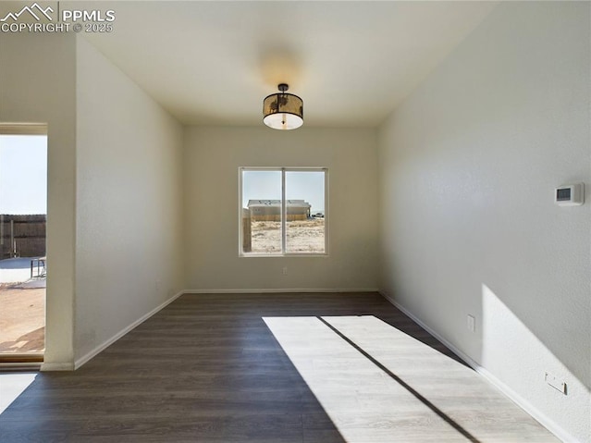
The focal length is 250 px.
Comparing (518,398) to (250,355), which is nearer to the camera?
(518,398)

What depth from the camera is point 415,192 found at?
304cm

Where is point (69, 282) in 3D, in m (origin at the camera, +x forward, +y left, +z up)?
(2.04, 1.82, -0.49)

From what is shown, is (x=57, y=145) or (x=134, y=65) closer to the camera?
(x=57, y=145)

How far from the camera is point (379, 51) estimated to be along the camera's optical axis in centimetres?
230

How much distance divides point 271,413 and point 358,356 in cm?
96

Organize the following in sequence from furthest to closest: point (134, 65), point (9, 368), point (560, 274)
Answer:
point (134, 65)
point (9, 368)
point (560, 274)

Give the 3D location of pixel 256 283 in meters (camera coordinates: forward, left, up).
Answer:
(4.23, 0.65, -1.04)

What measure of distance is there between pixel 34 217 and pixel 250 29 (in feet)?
7.74

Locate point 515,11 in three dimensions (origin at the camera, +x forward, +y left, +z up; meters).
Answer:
(1.67, -1.45, 1.39)

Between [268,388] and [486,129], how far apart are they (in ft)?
8.30

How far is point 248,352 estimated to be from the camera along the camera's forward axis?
90.8 inches

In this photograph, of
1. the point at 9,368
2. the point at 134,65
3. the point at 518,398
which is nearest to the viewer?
the point at 518,398

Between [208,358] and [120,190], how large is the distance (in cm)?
190

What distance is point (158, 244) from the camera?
11.2 ft

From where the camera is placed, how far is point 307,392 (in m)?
1.79

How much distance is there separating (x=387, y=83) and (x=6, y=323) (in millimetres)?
4279

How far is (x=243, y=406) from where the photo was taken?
165cm

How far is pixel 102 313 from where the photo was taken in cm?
237

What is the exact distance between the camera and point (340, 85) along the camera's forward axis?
2.89 meters

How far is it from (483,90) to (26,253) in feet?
12.8

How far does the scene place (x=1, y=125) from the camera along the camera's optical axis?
2050 mm

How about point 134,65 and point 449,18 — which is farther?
point 134,65
